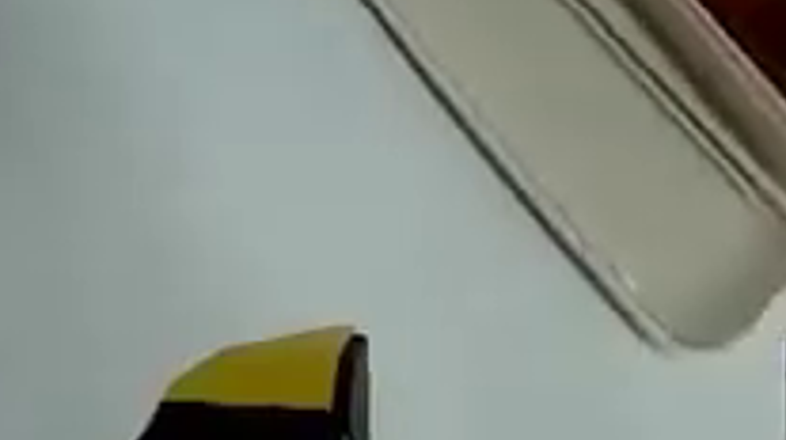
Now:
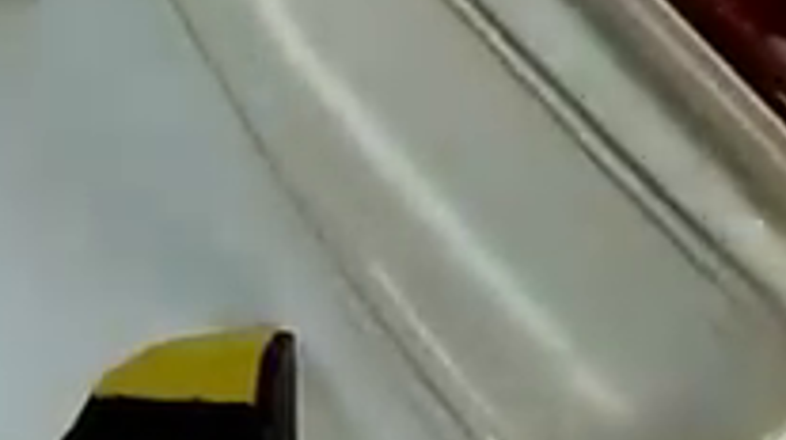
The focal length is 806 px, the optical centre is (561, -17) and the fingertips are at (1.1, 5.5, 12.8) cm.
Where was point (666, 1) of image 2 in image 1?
[709, 20]
